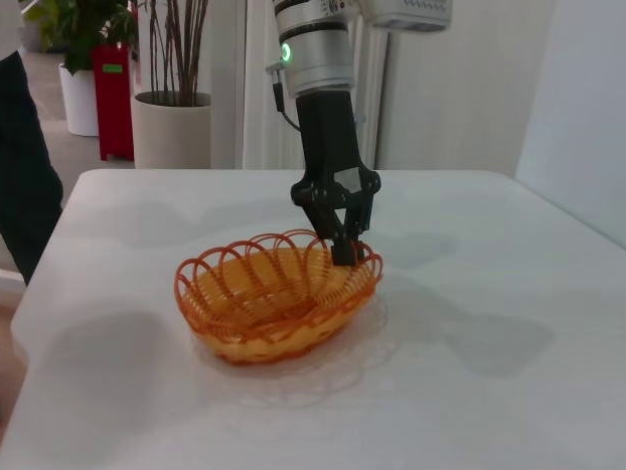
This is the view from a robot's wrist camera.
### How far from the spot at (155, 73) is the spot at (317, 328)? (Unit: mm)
2537 mm.

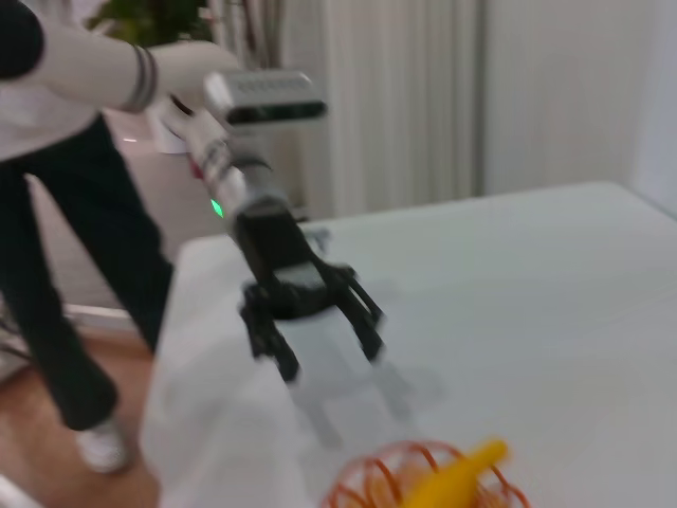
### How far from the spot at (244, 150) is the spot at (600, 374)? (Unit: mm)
348 mm.

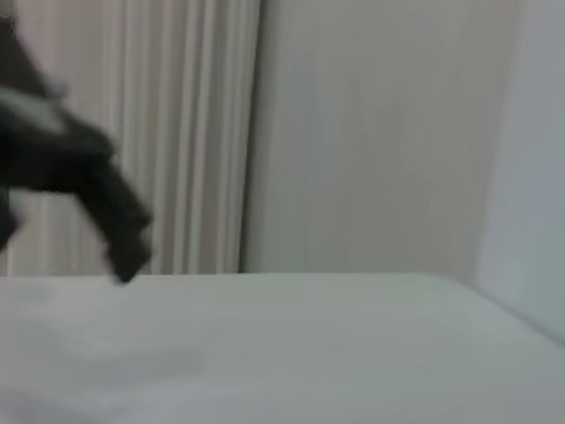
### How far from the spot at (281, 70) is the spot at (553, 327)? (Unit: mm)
776 mm.

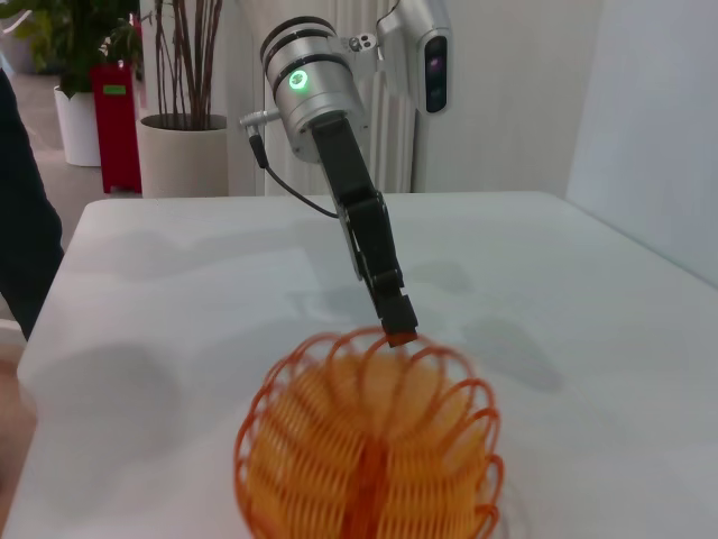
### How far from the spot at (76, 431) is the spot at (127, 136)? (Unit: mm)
3080 mm.

